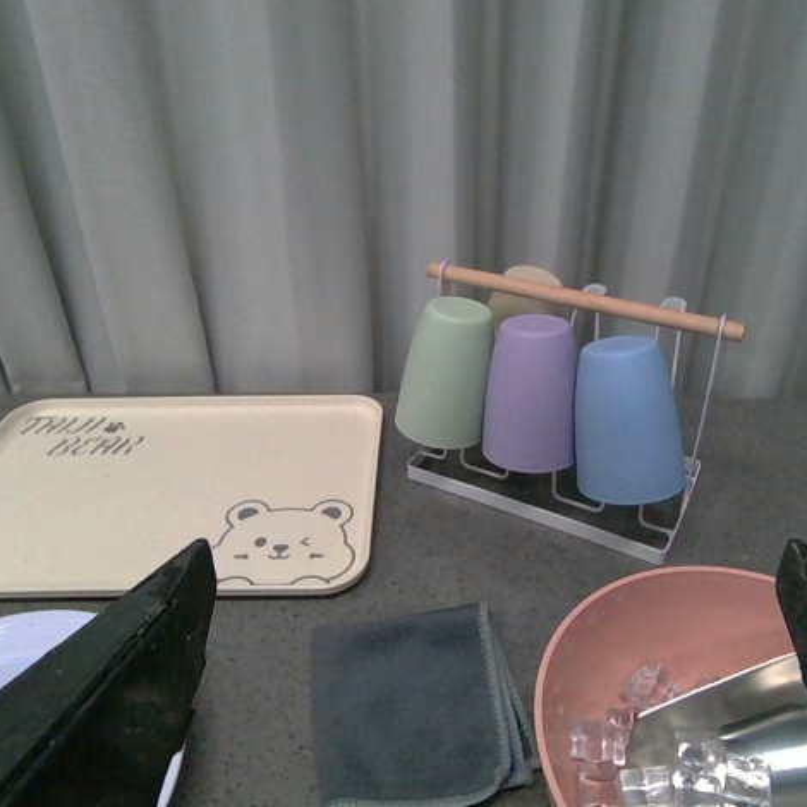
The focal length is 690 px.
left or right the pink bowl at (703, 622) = right
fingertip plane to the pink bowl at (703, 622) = 19.8 cm
